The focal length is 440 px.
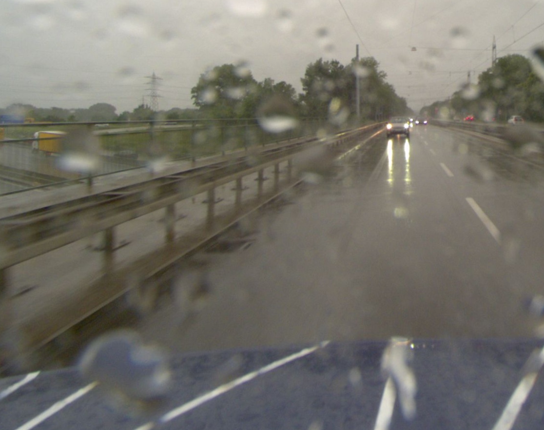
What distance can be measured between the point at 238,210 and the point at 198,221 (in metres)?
0.84

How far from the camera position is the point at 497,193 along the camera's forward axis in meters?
8.10

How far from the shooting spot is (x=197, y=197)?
23.3 feet

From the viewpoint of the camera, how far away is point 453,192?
8494 millimetres

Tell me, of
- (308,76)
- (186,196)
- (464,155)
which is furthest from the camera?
(308,76)

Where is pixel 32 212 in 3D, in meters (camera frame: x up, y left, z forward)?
(0.17, 3.76, 9.00)

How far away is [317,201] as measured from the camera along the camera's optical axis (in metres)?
9.05

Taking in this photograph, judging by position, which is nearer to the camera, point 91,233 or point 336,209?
point 91,233

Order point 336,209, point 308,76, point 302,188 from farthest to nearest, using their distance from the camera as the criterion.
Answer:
point 308,76 > point 302,188 > point 336,209

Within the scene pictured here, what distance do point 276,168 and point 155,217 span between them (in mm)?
4990

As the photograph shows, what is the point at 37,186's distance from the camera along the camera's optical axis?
9.82m

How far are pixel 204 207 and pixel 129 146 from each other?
4.57 m

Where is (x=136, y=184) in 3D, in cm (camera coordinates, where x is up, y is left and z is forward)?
(79, 294, 1161)

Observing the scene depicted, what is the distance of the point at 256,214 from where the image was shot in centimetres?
794

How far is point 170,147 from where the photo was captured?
1393 cm

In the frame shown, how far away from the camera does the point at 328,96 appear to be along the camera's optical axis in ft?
214

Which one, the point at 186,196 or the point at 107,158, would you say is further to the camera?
the point at 107,158

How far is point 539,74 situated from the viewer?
62.8 meters

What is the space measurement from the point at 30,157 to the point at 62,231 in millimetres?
4721

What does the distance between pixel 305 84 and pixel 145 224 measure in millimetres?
67025

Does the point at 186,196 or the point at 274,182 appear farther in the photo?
the point at 274,182

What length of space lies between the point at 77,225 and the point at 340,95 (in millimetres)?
69007

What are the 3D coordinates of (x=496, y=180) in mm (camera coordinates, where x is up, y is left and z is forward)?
(655, -5216, 9649)
